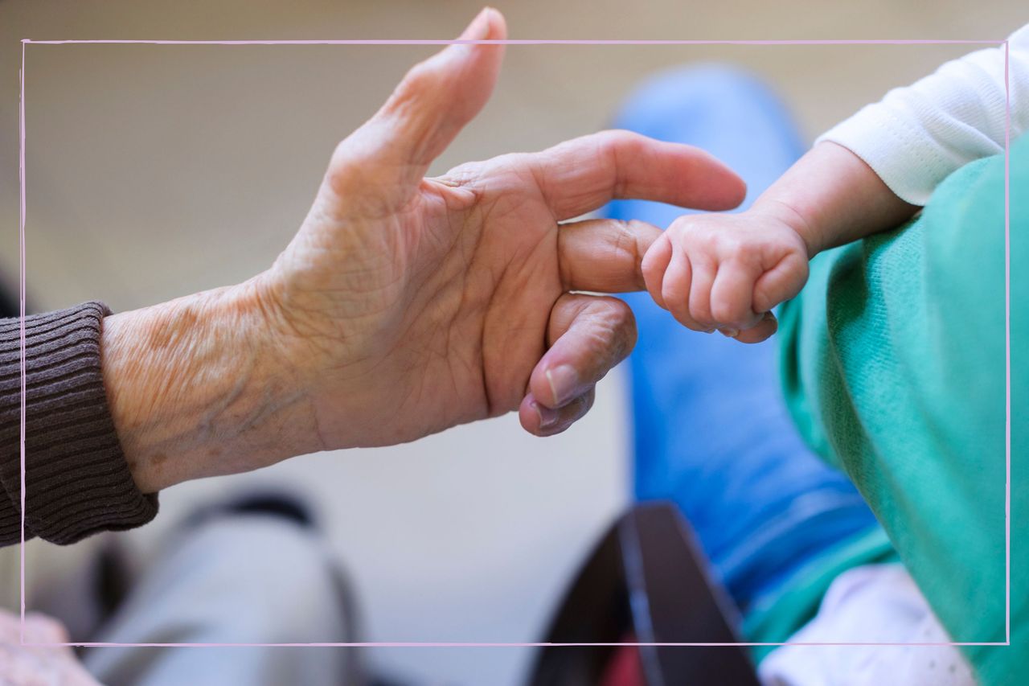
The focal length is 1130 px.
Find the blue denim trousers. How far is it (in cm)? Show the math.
Position in the image: (723, 378)
Opposite edges: (690, 69), (752, 601)
Apparent size = sqrt((752 - 690)^2 + (601 - 69)^2) = 536 px
True size ≈ 29.0 cm
Distance = focal length * true size / apparent size = 1130 * 29.0 / 536 = 61.1 cm
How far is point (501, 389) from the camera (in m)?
0.44
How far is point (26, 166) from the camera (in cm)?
46.0
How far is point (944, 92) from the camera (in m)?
0.40
